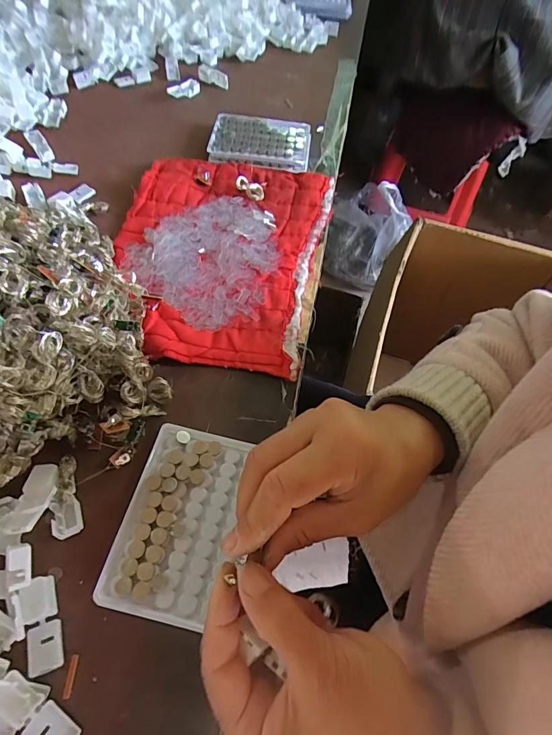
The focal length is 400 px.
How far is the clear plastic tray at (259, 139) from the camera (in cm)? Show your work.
Edge pixels: (210, 136), (309, 149)
Physical size ≈ 13.7 cm
Size in pixels = √((309 − 210)² + (149 − 136)²) = 100 px
Depth = focal length × physical size / size in pixels = 400 × 13.7 / 100 = 54.8 cm
